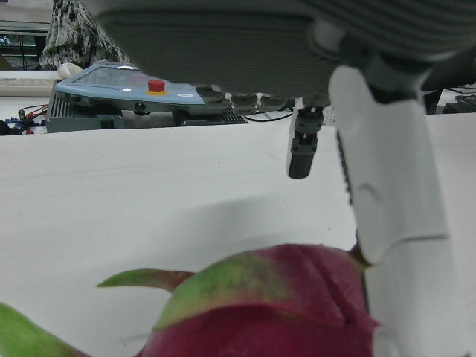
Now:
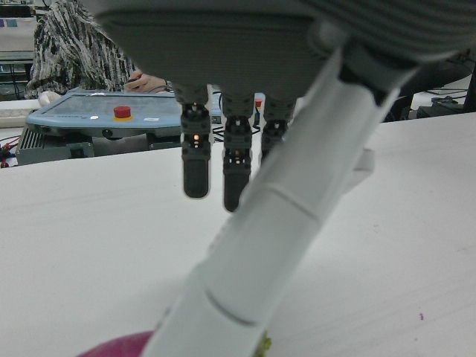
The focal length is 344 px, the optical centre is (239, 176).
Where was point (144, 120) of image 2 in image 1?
[179, 95]
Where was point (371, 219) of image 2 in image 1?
hidden
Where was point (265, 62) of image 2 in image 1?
on the gripper
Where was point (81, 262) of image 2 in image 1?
[134, 233]
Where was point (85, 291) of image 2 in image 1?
[143, 263]
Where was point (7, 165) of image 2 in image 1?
[33, 133]
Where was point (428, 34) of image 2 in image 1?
on the gripper
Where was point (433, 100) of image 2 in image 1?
[457, 97]
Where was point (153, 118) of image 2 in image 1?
[187, 94]
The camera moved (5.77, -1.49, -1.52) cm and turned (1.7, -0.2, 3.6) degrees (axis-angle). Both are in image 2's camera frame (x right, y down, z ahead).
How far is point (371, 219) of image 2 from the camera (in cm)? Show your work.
Same point in image 1: hidden, so can't triangulate
Depth ≈ 38.9 cm
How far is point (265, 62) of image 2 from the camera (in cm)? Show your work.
Same point in image 1: it moves with the camera, so can't triangulate
Depth ≈ 8.5 cm
